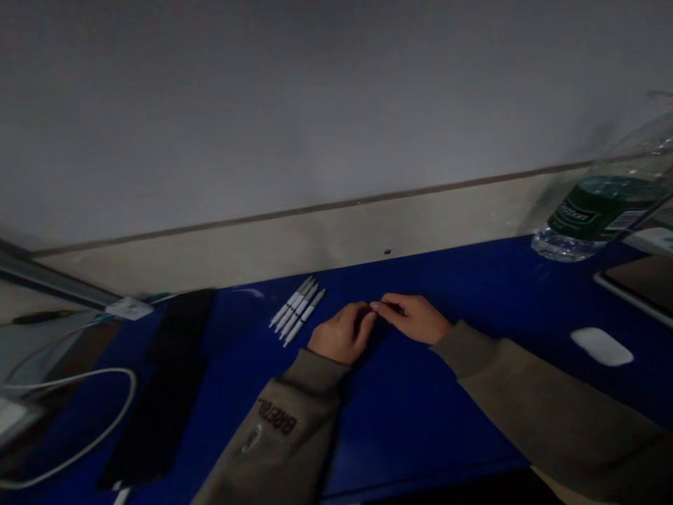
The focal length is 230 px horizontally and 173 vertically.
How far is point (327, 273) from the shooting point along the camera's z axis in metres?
0.50

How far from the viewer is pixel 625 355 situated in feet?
0.79

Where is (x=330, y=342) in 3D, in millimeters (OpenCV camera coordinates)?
(-7, 155, 298)

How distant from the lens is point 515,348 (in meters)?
0.24

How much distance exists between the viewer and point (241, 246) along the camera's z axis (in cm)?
44.4

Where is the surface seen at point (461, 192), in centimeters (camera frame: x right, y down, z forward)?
(21.8, -13.8, 37.5)

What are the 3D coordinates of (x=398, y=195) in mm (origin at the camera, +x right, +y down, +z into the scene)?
(103, -124, 366)

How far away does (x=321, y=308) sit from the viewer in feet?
1.37

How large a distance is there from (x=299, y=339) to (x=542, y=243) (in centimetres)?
51.0

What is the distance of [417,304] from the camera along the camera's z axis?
312 mm

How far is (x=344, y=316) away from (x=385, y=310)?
0.192 ft

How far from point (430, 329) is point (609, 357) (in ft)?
0.75

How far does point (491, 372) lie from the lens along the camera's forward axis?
0.23 m

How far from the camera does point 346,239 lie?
44.2 centimetres

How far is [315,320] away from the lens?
1.316 feet

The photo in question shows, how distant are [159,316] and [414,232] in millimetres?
552
